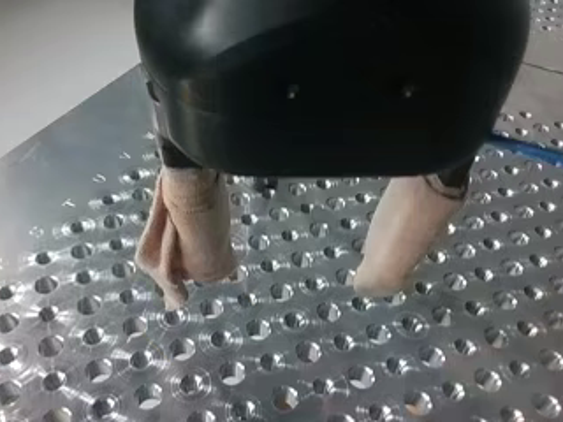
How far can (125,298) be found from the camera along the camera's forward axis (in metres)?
0.202

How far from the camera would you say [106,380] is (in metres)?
0.177

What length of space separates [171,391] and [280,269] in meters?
0.066

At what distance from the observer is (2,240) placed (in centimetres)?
21.8

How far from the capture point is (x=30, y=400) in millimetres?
170

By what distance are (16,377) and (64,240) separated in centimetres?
6.3

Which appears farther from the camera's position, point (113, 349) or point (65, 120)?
point (65, 120)

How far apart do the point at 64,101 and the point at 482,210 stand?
22.7 centimetres

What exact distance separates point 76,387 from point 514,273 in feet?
0.582

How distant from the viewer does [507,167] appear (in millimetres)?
282

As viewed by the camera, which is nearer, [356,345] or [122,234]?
[356,345]

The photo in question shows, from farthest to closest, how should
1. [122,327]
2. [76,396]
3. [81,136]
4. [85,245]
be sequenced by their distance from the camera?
[81,136] > [85,245] > [122,327] > [76,396]

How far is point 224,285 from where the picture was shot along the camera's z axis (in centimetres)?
21.0

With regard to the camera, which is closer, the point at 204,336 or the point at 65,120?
the point at 204,336

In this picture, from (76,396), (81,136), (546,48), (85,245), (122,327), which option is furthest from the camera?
(546,48)

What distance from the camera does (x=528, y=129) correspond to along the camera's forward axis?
12.21 inches

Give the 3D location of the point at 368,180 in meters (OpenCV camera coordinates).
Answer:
(0.043, -0.015, 0.265)

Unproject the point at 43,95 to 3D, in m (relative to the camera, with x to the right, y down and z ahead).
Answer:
(-0.133, -0.064, 0.299)

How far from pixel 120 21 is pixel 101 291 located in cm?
23.7

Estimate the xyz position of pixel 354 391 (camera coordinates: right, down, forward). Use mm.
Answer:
(25, 62, 181)

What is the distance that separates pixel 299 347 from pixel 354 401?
0.027 m

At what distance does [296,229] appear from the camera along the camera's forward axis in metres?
0.236

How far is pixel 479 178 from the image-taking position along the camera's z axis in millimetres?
273
